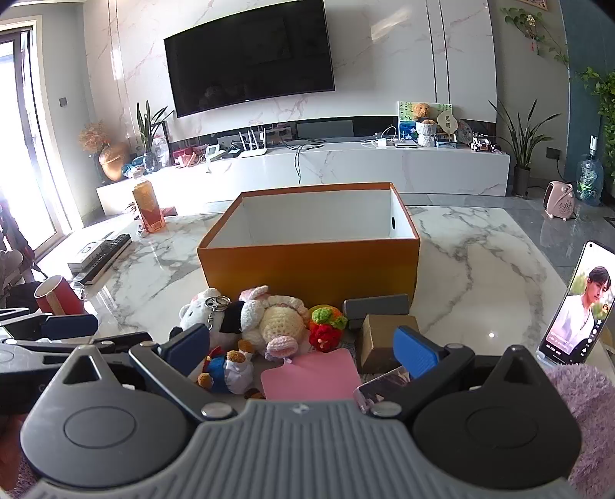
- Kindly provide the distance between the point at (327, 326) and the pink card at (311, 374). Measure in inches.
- roughly 2.3 inches
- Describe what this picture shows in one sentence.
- A robot gripper with blue fingertips reaches over a marble table holding soft toys, a pink flat item, small boxes and a large orange-brown box with a white interior, in a room with a wall-mounted TV and plants.
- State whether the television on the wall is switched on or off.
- Off, with a dark screen
